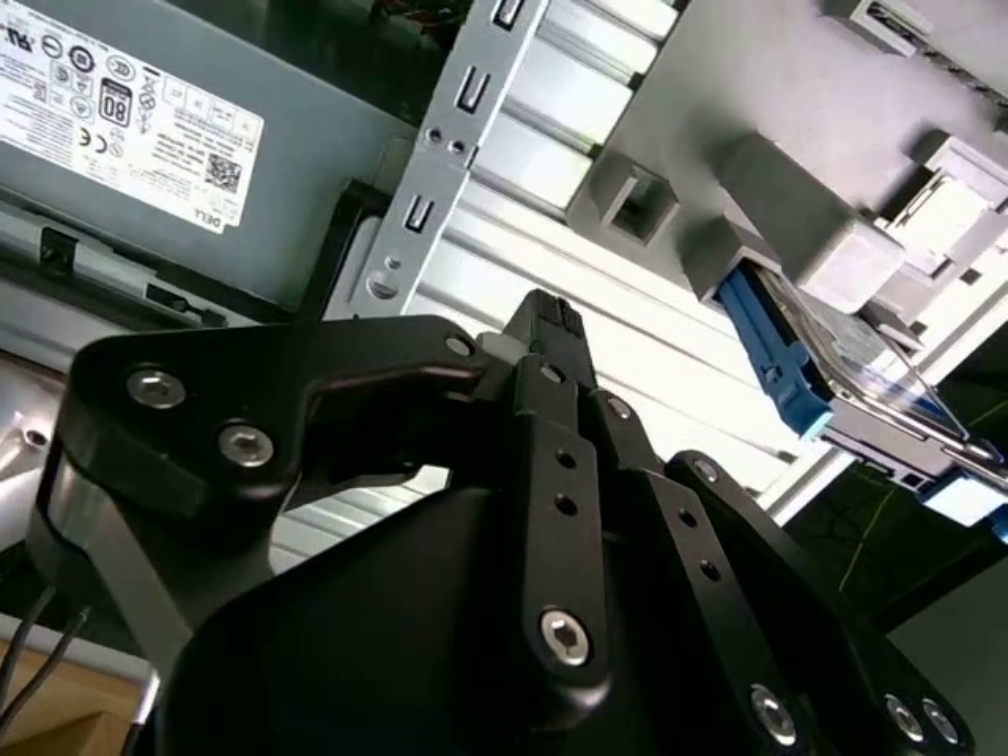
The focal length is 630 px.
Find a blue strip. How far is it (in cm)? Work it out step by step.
Position in the image: (778, 363)
Edge pixels: (754, 364), (799, 342)
Apparent size = sqrt((799 - 754)**2 + (364 - 342)**2) = 50 px
Actual size ~ 2.1 cm
Depth = focal length * actual size / apparent size = 630 * 2.1 / 50 = 26.5 cm
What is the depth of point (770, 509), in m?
0.471
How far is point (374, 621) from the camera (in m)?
0.065
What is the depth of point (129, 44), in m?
0.175
